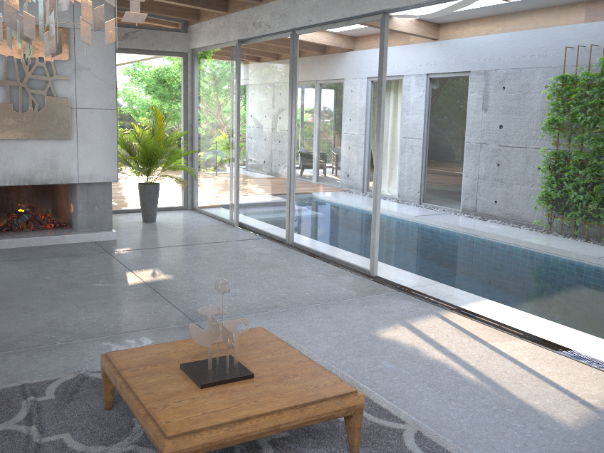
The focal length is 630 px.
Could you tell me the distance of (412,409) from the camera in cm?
379

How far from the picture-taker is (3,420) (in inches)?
137

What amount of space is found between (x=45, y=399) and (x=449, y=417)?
237 centimetres

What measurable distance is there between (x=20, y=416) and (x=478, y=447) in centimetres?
252

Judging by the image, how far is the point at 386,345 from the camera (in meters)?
4.82

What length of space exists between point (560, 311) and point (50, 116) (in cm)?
613

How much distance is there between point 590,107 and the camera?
355 inches

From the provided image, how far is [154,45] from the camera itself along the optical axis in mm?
10241

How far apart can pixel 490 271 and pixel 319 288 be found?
7.60 feet

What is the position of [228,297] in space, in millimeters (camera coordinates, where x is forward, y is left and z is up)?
(5915, 691, -662)

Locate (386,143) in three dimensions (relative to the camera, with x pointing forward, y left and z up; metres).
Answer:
(13.10, -1.75, 1.72)

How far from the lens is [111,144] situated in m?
8.10

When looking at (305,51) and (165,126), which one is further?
(165,126)

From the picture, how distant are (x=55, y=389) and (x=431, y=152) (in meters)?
9.31

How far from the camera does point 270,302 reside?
19.0 feet

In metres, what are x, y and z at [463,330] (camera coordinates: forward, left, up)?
(5.19, -1.31, -0.85)

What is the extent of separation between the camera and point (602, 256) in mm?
8101

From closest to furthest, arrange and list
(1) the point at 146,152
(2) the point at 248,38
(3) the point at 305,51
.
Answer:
1. (3) the point at 305,51
2. (2) the point at 248,38
3. (1) the point at 146,152

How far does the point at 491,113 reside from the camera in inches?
415

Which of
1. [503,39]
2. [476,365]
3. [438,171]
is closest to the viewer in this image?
[476,365]

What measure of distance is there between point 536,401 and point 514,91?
724 cm

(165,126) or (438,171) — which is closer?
(165,126)

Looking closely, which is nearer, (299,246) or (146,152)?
(299,246)
